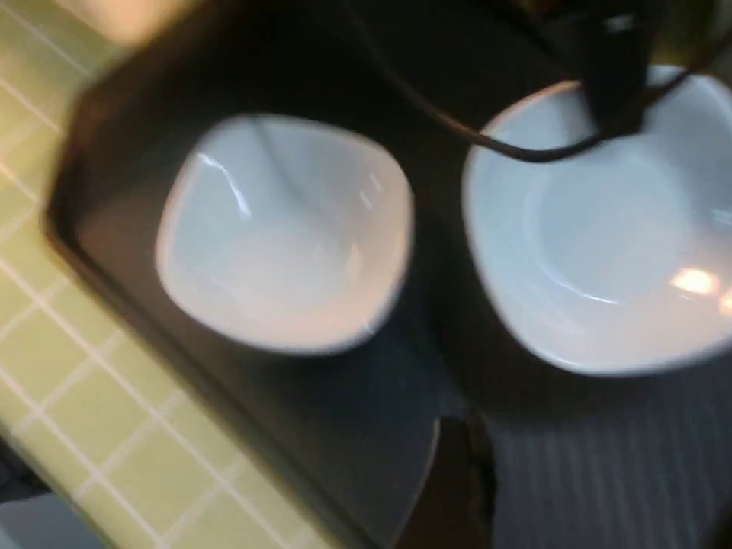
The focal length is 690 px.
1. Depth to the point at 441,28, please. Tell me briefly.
From where the picture was taken, the point at 441,28 is about 45.8 cm away.
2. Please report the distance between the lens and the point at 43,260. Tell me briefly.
The depth of the point at 43,260 is 41.2 cm.
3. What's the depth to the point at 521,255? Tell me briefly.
The depth of the point at 521,255 is 33.8 cm.
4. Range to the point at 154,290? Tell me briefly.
In camera coordinates, the point at 154,290 has a depth of 39.9 cm.
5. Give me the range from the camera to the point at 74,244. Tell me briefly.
The point at 74,244 is at a depth of 40.7 cm.
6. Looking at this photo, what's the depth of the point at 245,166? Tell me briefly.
Looking through the camera, the point at 245,166 is about 40.4 cm away.
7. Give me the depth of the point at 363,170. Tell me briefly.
The point at 363,170 has a depth from the camera of 38.8 cm.
